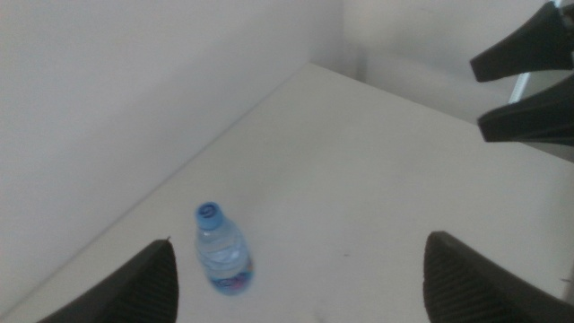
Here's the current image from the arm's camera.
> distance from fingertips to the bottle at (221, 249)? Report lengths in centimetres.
around 40.0 cm
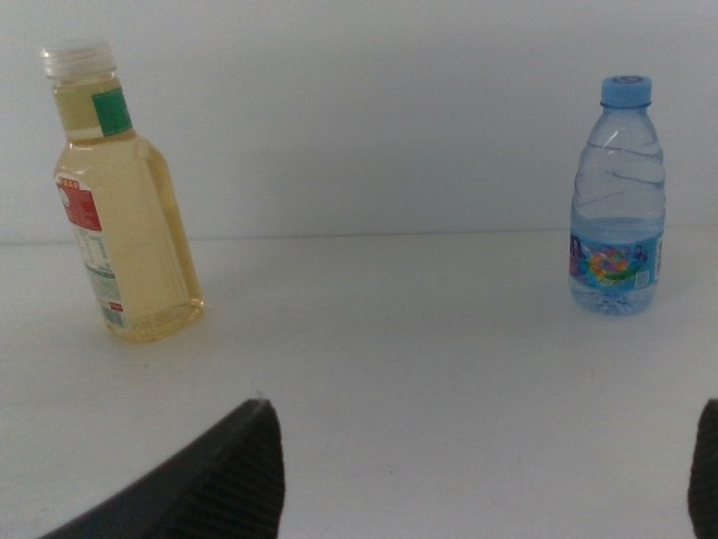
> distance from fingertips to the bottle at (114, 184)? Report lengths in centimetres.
around 40.7 cm
